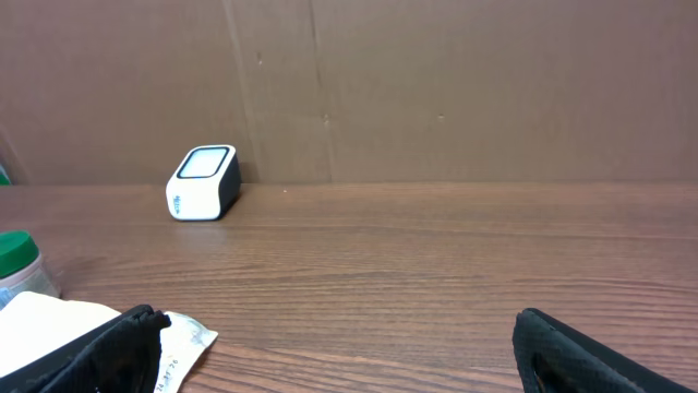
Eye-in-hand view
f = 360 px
For this image, determine the depth of the scanner near column 203, row 183.
Answer:
around 54.8 centimetres
For this image, determine the depth of the point at column 31, row 200.
Answer:
around 72.3 centimetres
For this image, determine the depth of the brown cardboard wall near column 436, row 87.
Answer:
around 55.9 centimetres
For this image, determine the depth of the point at column 433, row 118.
Answer:
around 58.0 centimetres
For this image, determine the depth of the point at column 646, row 47.
Answer:
around 48.0 centimetres
For this image, determine the depth of the point at column 311, row 215.
Answer:
around 55.0 centimetres
dist the brown cardboard wall near column 436, row 87 to the scanner near column 203, row 183?
Answer:
around 39.5 centimetres
Depth check: is the point at column 239, row 368 in front of the point at column 627, row 54 from the camera's point of view? (yes/no)
Answer:
yes
